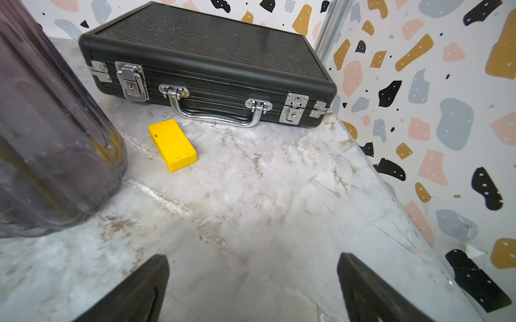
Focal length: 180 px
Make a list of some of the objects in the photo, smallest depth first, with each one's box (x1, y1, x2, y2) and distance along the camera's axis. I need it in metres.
- yellow rectangular block: [148, 119, 197, 172]; 0.187 m
- black briefcase: [79, 2, 336, 127]; 0.203 m

